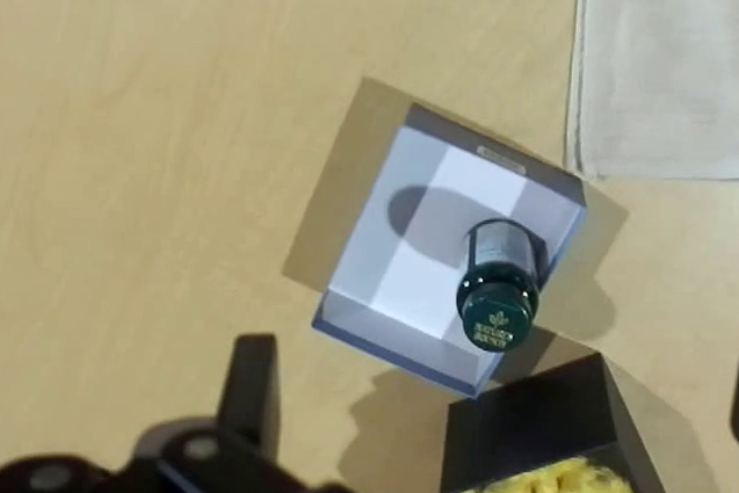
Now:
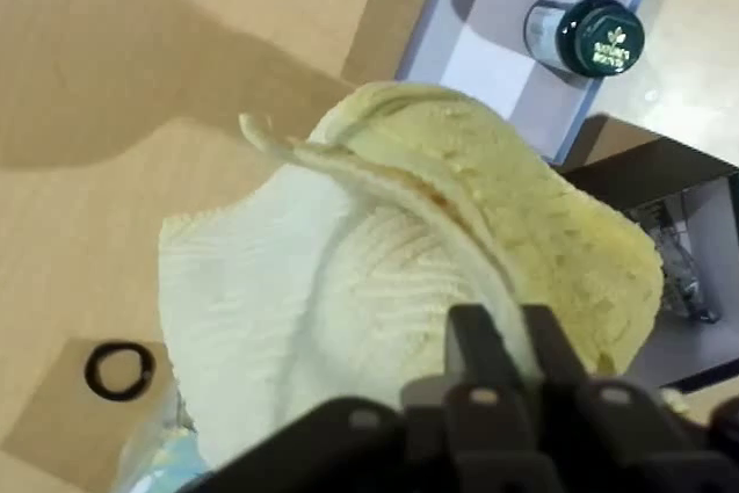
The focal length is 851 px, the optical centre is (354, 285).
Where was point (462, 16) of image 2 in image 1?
[398, 232]
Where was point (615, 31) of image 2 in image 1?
[497, 315]
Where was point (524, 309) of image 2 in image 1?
moved
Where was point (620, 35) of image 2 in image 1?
[502, 319]
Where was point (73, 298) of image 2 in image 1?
[52, 426]
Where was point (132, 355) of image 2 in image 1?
hidden
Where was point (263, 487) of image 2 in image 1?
on the gripper
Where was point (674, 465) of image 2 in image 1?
on the gripper
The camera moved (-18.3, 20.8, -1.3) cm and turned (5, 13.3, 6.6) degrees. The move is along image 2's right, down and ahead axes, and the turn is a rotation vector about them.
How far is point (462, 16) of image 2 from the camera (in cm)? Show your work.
Match in image 1: (398, 232)
Lens distortion: small
Corrected for the turn = (398, 232) rotated by (-5, -13.3, -6.6) degrees = (197, 313)
Parallax in y = 313 - 16 = 297 px
Pixels from centre = 313 - 285 = 28 px
Depth = (focal length * move down - pixels from centre * move ahead) / parallax = (851 * 20.8 - 28 * (-1.3)) / 297 = (17700.8 - (-36.4)) / 297 = 17737.2 / 297 = 59.7 cm
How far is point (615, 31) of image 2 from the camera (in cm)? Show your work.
Match in image 1: (497, 315)
Lens distortion: small
Corrected for the turn = (497, 315) rotated by (-5, -13.3, -6.6) degrees = (305, 384)
Parallax in y = 384 - 31 = 353 px
Pixels from centre = 384 - 285 = 99 px
Depth = (focal length * move down - pixels from centre * move ahead) / parallax = (851 * 20.8 - 99 * (-1.3)) / 353 = (17700.8 - (-128.7)) / 353 = 17829.5 / 353 = 50.5 cm
